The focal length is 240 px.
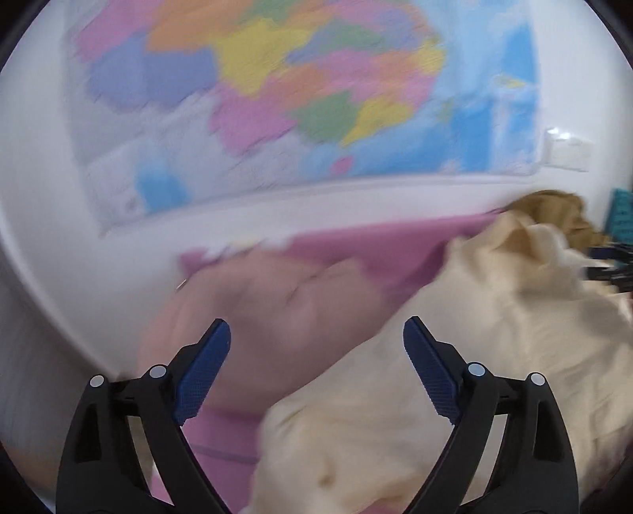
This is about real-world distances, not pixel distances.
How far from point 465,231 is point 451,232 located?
3.2 centimetres

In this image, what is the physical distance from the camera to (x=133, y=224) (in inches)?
15.58

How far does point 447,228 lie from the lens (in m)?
0.404

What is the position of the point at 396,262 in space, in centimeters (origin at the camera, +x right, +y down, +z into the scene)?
(14.6, 1.3, 43.3)

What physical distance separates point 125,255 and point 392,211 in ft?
1.933

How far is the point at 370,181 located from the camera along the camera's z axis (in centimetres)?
36.9

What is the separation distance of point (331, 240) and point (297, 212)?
0.074m

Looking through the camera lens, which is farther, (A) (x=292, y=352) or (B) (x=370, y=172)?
(B) (x=370, y=172)

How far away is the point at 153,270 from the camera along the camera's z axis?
1.560ft

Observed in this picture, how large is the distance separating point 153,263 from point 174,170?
24.2 centimetres

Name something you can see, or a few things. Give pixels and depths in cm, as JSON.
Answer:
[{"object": "pale pink garment", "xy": [269, 309], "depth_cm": 30.4}]

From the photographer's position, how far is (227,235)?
0.425 metres

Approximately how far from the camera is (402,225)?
0.411m

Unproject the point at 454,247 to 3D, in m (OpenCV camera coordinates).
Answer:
(0.230, -0.014, 0.362)

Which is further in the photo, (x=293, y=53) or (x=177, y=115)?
(x=177, y=115)

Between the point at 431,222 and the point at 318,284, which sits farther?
the point at 431,222

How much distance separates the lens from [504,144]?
0.313 meters

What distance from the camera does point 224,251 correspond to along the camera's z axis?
1.414ft
